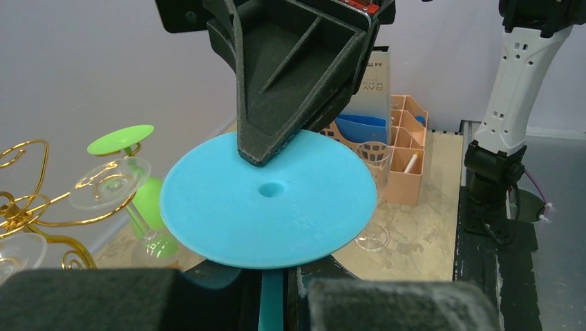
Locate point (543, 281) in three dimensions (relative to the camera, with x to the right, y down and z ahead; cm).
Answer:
(38.5, 17.8, 46.0)

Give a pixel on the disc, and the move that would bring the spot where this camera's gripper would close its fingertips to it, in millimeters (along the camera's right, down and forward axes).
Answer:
[269,201], offset (-2, -14, -46)

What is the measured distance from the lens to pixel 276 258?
8.3 cm

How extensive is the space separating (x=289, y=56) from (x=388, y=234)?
1.678 ft

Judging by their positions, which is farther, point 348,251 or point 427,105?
point 427,105

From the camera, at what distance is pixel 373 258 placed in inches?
21.43

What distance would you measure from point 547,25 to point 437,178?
1.214ft

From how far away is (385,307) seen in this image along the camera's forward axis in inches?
1.27

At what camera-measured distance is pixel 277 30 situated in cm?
15.5

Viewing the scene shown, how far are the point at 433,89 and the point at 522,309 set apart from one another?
55.4 cm

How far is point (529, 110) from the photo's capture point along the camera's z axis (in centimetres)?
44.5

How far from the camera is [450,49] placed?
0.71 metres

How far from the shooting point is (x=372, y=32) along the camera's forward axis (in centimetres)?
14.2

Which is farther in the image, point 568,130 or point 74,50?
point 568,130

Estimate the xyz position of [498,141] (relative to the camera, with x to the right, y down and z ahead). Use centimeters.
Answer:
(33.0, -4.5, 48.3)

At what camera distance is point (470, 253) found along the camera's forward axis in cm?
51.9

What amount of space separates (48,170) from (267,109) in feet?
2.17

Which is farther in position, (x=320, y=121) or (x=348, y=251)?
(x=348, y=251)
